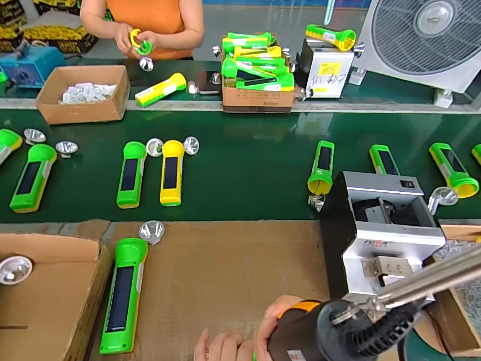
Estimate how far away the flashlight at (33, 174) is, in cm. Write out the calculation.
Endpoints: (46, 144), (21, 213)
Physical size ≈ 16.1 cm
Apparent size = √((46 − 21)² + (213 − 144)²) = 73 px
Focal length ≈ 250 px
Depth = focal length × physical size / apparent size = 250 × 16.1 / 73 = 55.1 cm
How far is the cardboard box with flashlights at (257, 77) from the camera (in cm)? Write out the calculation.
Endpoints: (259, 33), (258, 112)
Physical size ≈ 26.6 cm
Apparent size = √((259 − 258)² + (112 − 33)²) = 79 px
Depth = focal length × physical size / apparent size = 250 × 26.6 / 79 = 84.2 cm
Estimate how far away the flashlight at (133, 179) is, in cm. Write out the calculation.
Endpoints: (136, 141), (126, 209)
Physical size ≈ 15.5 cm
Apparent size = √((136 − 126)² + (209 − 141)²) = 69 px
Depth = focal length × physical size / apparent size = 250 × 15.5 / 69 = 56.2 cm
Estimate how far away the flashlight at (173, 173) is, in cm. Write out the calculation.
Endpoints: (174, 139), (170, 206)
Physical size ≈ 15.4 cm
Apparent size = √((174 − 170)² + (206 − 139)²) = 67 px
Depth = focal length × physical size / apparent size = 250 × 15.4 / 67 = 57.5 cm
